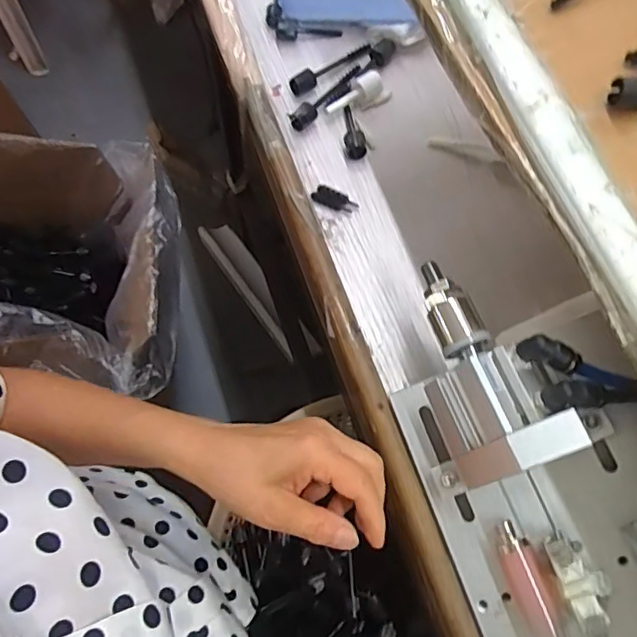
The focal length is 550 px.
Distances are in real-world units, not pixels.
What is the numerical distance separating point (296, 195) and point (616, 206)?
9.61 inches

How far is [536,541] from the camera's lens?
0.34m

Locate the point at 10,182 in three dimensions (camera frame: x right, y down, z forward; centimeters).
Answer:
(-48.6, -21.4, 87.6)

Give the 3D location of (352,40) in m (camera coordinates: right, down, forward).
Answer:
(0.032, -0.259, 0.518)

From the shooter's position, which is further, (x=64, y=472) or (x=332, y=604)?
(x=332, y=604)

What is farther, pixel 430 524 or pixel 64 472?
pixel 430 524

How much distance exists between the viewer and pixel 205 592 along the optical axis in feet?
1.20

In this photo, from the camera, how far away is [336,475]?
0.994 ft

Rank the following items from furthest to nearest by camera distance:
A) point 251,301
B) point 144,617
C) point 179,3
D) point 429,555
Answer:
1. point 179,3
2. point 251,301
3. point 429,555
4. point 144,617

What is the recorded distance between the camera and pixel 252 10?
0.54 m

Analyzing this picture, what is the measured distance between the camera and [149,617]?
0.915 feet

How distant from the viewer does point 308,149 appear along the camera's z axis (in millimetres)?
478

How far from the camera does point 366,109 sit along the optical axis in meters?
0.49

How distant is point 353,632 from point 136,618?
0.26 meters

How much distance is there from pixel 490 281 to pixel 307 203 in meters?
0.16

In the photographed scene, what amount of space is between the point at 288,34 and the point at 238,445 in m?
0.39

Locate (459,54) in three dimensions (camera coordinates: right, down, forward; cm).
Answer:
(8.4, -15.7, 33.0)

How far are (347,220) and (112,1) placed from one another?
152.8 cm

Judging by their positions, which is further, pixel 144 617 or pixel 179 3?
pixel 179 3

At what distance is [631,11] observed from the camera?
0.34 meters

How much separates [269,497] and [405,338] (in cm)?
17.1

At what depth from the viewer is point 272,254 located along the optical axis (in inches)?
47.22

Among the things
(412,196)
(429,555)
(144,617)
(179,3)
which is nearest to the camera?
(144,617)
